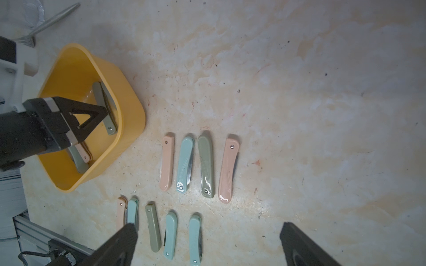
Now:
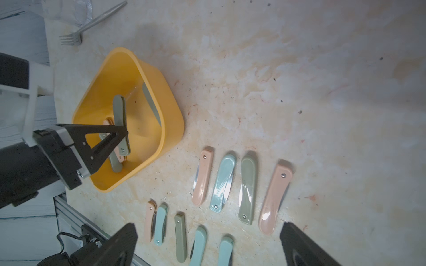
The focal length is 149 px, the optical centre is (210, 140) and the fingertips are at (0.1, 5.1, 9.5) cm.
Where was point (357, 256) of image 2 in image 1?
[296, 205]
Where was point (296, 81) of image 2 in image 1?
[232, 65]
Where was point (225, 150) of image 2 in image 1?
[184, 134]
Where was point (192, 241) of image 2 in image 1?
[164, 228]
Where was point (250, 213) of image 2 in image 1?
[211, 187]
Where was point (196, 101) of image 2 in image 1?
[154, 92]
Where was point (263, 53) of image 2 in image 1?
[204, 43]
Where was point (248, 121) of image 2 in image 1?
[200, 104]
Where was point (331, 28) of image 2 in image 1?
[252, 20]
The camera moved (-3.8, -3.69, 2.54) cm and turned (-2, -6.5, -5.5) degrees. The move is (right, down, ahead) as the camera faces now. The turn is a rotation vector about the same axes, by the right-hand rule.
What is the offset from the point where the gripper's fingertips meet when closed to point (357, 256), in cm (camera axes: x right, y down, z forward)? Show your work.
Match in image 1: (296, 205)
Lens distortion: small
With the camera's turn undone = (296, 205) rotated by (2, 6.5, 5.5) degrees = (312, 213)
Shift in x = 312 − 357 = -45 px
Pixels from centre = 312 − 210 = 102 px
Depth = (focal length × move right − pixels from centre × move ahead) / shift = (149 × (-3.8) − 102 × 2.54) / (-45) = (-566.2 − 259.08) / (-45) = -825.28 / (-45) = 18.3 cm
Right of the camera ≈ 18.2 cm
Down from the camera ≈ 13.3 cm
Offset = (right, down, depth) − fingertips = (18.2, 13.3, 18.3) − (0.1, 5.1, 9.5) = (18.1, 8.2, 8.8) cm
Between the fingers? no
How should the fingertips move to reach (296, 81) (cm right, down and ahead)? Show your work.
Match in image 1: (232, 65)
Lens distortion: small
With the camera's turn undone = (232, 65) rotated by (2, 6.5, 5.5) degrees = (258, 60)
Shift in x = 258 − 296 = -38 px
Pixels from centre = 258 − 210 = 48 px
Depth = (focal length × move right − pixels from centre × move ahead) / shift = (149 × (-3.8) − 48 × 2.54) / (-38) = (-566.2 − 121.92) / (-38) = -688.12 / (-38) = 18.1 cm
Right of the camera ≈ 10.4 cm
Down from the camera ≈ -6.7 cm
Offset = (right, down, depth) − fingertips = (10.4, -6.7, 18.1) − (0.1, 5.1, 9.5) = (10.3, -11.8, 8.6) cm
Between the fingers? no
